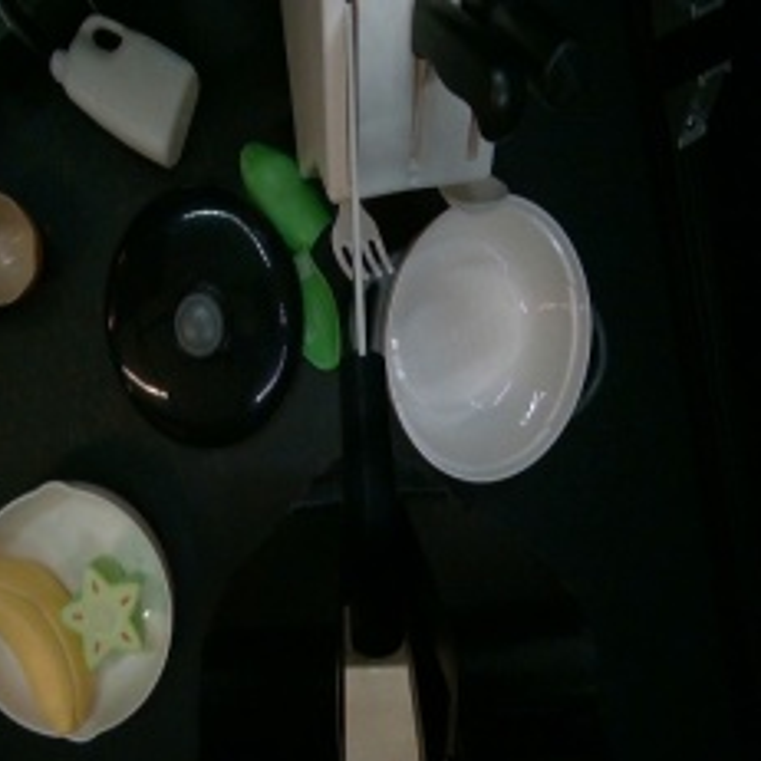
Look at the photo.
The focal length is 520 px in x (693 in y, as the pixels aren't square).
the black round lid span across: 4.3 inches
